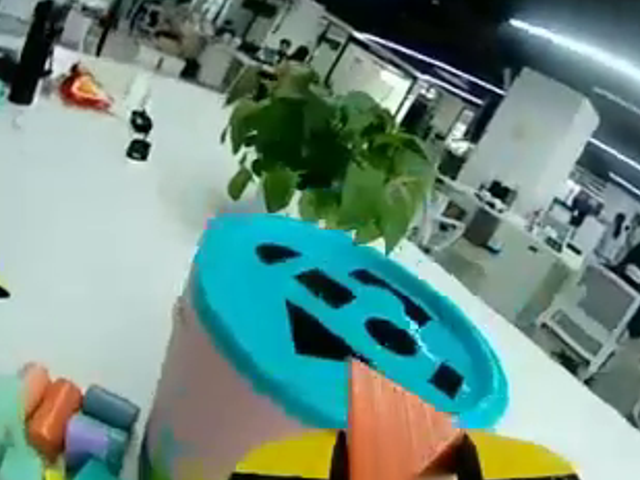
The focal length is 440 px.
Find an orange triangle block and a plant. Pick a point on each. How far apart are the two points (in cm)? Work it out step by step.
Orange triangle block: at (400, 437), depth ≈ 9.8 cm
Plant: at (336, 152), depth ≈ 61.4 cm
Difference across the image ≈ 18.8 cm
Depth difference = 61.4 − 9.8 = 51.6 cm
Distance = √(difference across the image² + depth difference²) = √(18.8² + 51.6²) = 54.9 cm
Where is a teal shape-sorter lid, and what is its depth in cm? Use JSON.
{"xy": [295, 301], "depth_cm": 22.3}
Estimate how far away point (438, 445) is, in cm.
9.6
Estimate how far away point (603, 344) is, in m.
2.37
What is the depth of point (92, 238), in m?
0.46
